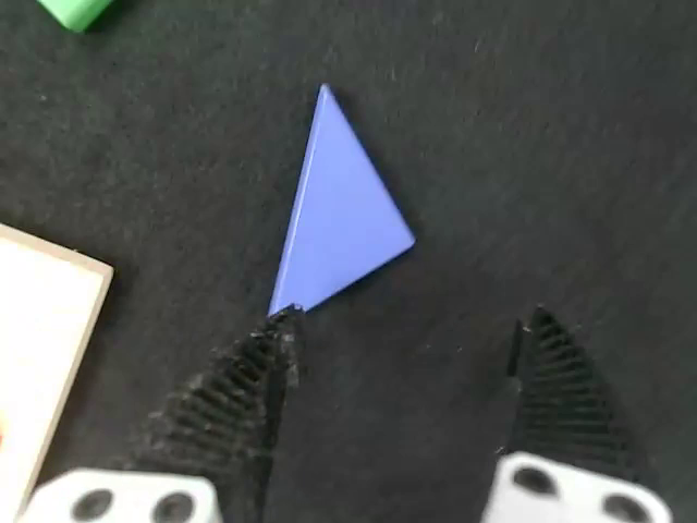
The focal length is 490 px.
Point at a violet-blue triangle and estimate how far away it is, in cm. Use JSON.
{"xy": [339, 213], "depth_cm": 13.5}
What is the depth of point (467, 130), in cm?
14.4
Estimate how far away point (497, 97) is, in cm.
14.3
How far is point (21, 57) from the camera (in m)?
0.124
